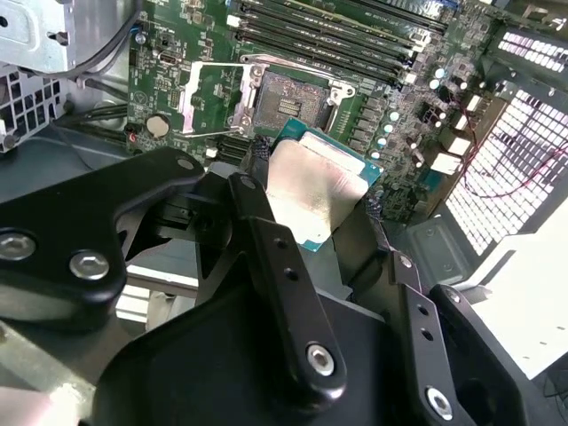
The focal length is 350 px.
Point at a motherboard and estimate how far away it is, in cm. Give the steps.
Position in the image: (371, 71)
Edge pixels: (128, 111), (455, 111)
Size in the image = 455 - 128 = 327 px
Actual size ≈ 29.9 cm
Distance from the camera = focal length · actual size / size in the image = 350 · 29.9 / 327 = 32.0 cm
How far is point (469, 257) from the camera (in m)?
0.278
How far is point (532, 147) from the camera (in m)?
0.244
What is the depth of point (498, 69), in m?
0.285
